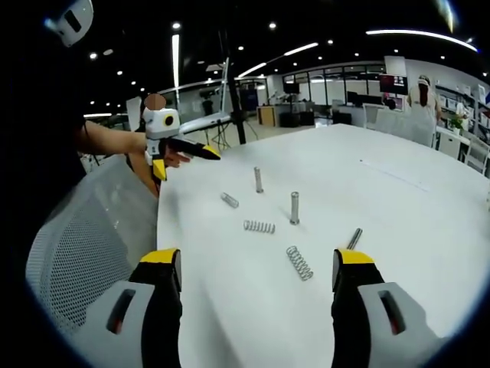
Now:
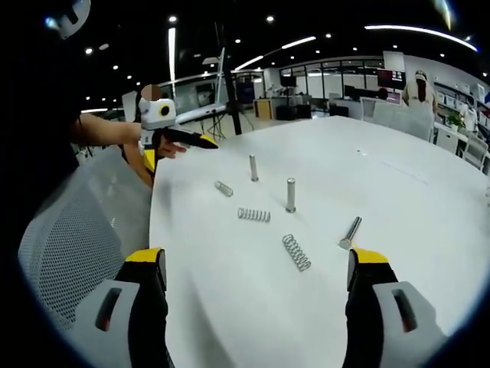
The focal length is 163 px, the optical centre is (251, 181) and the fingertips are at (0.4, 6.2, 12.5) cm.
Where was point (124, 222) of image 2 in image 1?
[130, 229]
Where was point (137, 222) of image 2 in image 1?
[144, 229]
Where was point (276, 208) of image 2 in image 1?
[280, 219]
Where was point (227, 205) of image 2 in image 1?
[233, 217]
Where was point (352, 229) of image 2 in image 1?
[353, 240]
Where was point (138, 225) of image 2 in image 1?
[145, 232]
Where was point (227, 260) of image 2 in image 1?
[234, 270]
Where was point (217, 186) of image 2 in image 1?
[223, 198]
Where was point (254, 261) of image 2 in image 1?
[259, 271]
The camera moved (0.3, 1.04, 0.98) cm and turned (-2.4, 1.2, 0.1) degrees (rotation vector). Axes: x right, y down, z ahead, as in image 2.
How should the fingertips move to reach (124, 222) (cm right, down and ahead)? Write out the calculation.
Match in image 1: (130, 229)
Lens distortion: too large to triangulate
Estimated depth: about 21.9 cm
Right of the camera: about -22.9 cm
Down from the camera: about 7.5 cm
Offset = (right, down, depth) - fingertips = (-22.9, 7.5, 21.9) - (0.4, 6.2, 12.5) = (-23.3, 1.3, 9.4) cm
Is that point where the fingertips would close? no
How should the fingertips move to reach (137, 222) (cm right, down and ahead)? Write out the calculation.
Match in image 1: (144, 229)
Lens distortion: too large to triangulate
Estimated depth: about 25.6 cm
Right of the camera: about -22.6 cm
Down from the camera: about 8.2 cm
Offset = (right, down, depth) - fingertips = (-22.6, 8.2, 25.6) - (0.4, 6.2, 12.5) = (-23.0, 2.0, 13.1) cm
Is that point where the fingertips would close? no
